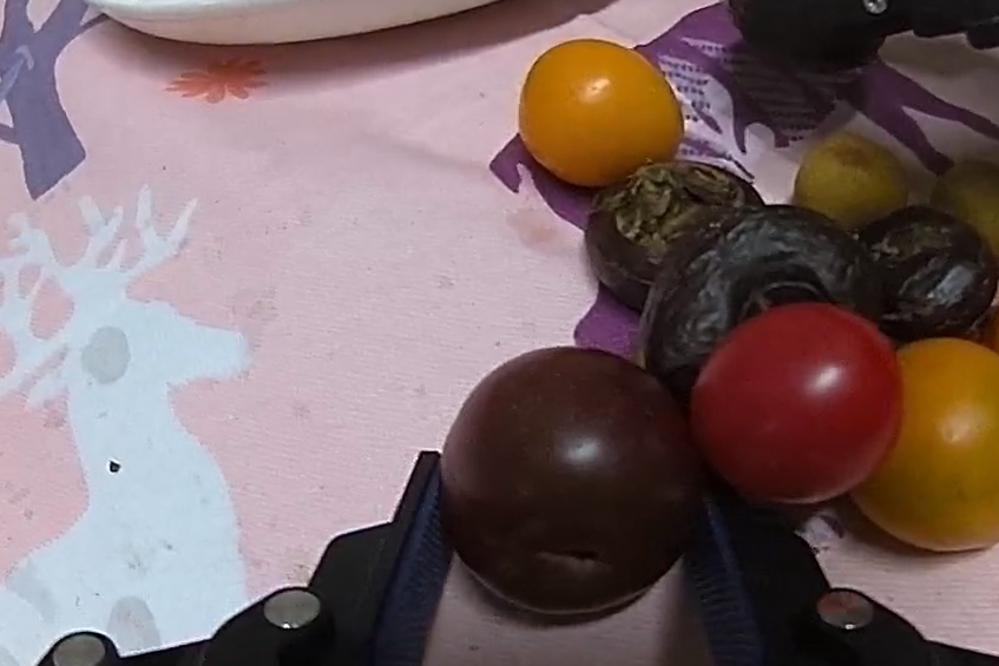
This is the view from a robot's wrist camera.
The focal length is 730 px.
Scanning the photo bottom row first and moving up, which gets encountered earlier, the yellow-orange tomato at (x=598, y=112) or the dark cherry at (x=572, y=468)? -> the dark cherry
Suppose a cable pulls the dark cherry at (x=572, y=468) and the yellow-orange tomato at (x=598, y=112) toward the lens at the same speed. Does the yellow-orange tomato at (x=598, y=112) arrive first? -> no
